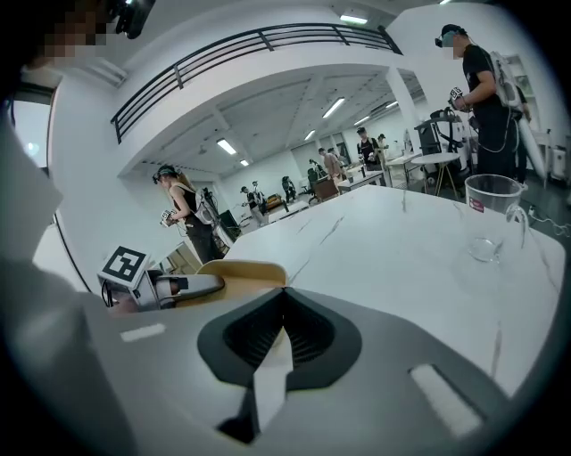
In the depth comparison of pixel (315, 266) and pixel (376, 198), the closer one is pixel (315, 266).
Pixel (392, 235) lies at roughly 9.1 inches from the camera.
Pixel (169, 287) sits 5.9 inches from the camera.
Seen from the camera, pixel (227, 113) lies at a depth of 84.1 inches.
